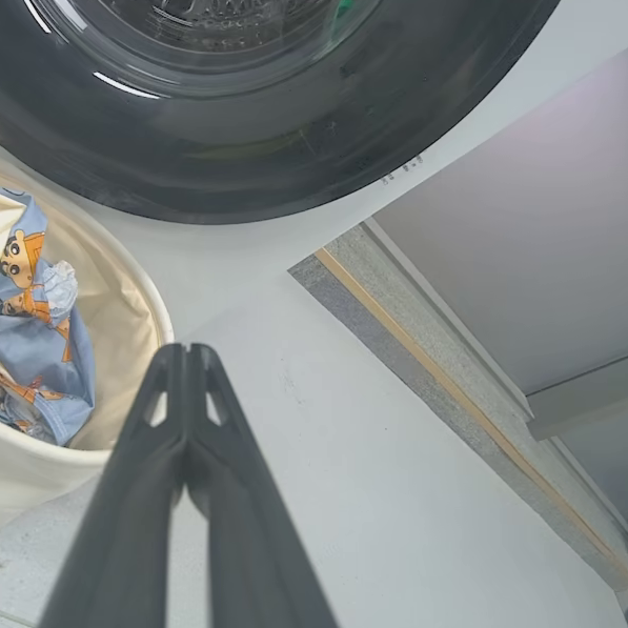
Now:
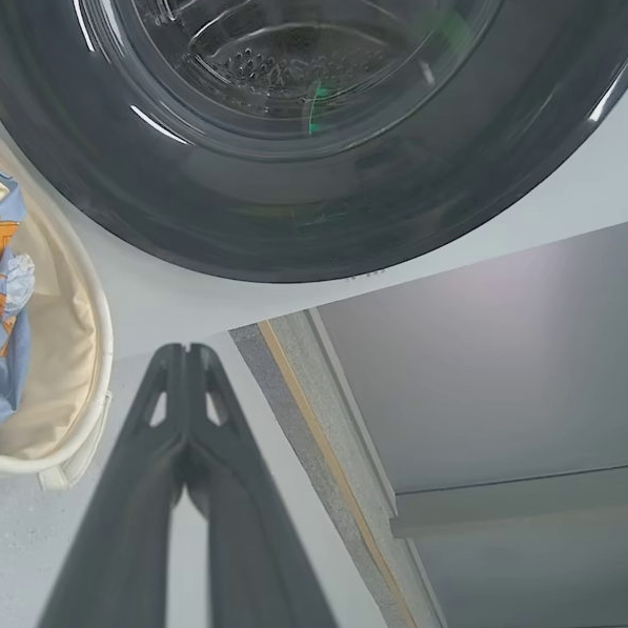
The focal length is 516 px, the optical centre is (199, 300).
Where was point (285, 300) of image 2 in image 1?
[333, 221]
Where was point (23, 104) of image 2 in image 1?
[13, 120]
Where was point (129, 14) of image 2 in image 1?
[86, 0]
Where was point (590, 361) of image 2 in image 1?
out of view
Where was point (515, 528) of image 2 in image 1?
out of view
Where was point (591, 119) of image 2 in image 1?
out of view
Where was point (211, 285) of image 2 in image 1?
[251, 236]
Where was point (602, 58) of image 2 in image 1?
out of view
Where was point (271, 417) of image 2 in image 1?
[369, 353]
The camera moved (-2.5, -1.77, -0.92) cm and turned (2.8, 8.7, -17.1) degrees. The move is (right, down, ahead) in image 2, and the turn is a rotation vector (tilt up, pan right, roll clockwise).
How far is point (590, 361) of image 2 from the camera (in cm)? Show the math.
In image 1: out of view, so can't triangulate
Estimated depth ≈ 141.2 cm
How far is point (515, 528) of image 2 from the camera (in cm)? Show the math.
In image 1: out of view, so can't triangulate
Estimated depth ≈ 171.0 cm
